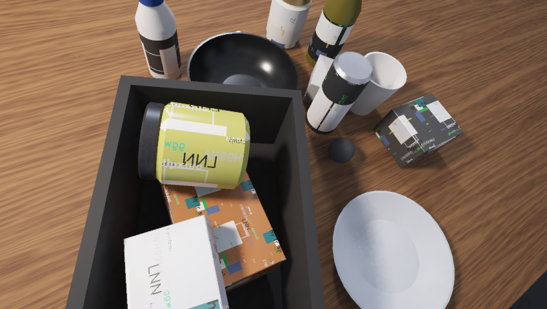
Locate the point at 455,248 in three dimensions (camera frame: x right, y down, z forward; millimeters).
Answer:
(269, 139, 423)

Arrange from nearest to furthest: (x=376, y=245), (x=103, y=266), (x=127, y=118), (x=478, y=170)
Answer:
(x=103, y=266) → (x=127, y=118) → (x=376, y=245) → (x=478, y=170)

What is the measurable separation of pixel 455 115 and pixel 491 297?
31.2 centimetres

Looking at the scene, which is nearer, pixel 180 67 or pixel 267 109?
pixel 267 109

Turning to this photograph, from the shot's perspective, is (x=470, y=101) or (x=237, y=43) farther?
(x=470, y=101)

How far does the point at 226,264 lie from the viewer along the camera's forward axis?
10.94 inches

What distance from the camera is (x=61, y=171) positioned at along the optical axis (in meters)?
0.366

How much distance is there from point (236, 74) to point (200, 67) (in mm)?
63

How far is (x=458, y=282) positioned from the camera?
0.401 metres

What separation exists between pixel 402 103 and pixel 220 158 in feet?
1.335

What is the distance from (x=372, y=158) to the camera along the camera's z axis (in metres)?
0.466

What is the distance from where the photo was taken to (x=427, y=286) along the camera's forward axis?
37.9 cm

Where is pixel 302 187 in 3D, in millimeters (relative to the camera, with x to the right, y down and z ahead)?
(29, 33, 288)

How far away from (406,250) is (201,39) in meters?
0.474

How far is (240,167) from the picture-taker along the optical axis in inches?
10.52

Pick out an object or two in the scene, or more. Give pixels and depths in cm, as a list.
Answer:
- box (417, 129): 42.8 cm
- cup (383, 76): 47.8 cm
- ball (341, 150): 41.7 cm
- plate (392, 253): 39.7 cm

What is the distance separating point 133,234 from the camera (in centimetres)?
33.7

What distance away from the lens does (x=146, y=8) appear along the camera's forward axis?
353 mm
